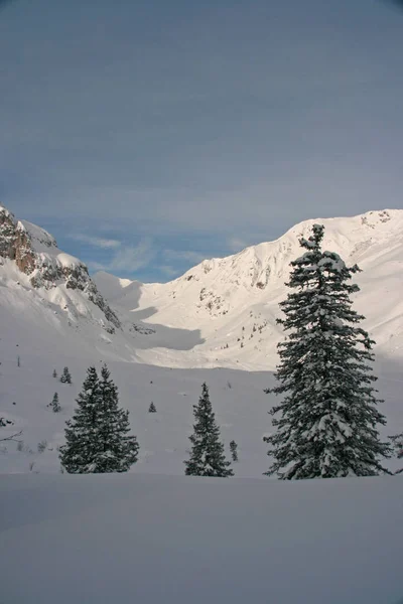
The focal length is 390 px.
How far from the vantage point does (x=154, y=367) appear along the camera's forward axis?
61.3 m

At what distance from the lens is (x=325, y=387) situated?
934 cm

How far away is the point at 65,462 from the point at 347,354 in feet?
34.7

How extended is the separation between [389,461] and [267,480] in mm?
21035

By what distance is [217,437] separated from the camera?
54.7 feet

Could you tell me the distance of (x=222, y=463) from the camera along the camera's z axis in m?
16.3

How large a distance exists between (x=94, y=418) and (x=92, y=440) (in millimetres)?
841

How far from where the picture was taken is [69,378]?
3909 centimetres

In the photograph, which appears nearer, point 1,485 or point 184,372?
point 1,485

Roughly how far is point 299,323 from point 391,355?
57.1 metres

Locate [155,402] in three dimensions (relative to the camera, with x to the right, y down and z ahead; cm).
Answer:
(-448, 980, 3791)

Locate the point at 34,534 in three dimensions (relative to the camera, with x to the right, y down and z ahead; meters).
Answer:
(-1.71, 2.39, 3.98)

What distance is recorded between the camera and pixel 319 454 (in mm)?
9219

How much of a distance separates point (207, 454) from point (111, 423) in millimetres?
4243

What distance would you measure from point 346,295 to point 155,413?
2637 centimetres

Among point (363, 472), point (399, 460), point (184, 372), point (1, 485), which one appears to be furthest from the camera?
point (184, 372)

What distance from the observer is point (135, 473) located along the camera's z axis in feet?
22.6

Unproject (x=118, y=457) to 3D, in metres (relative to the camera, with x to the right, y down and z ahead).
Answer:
(-3.04, 5.69, 14.17)

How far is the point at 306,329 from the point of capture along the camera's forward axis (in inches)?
400

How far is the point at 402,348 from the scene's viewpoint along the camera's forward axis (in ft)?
203

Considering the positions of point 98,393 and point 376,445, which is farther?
point 98,393

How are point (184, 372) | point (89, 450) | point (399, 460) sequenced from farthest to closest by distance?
1. point (184, 372)
2. point (399, 460)
3. point (89, 450)

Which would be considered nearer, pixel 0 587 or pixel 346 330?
pixel 0 587
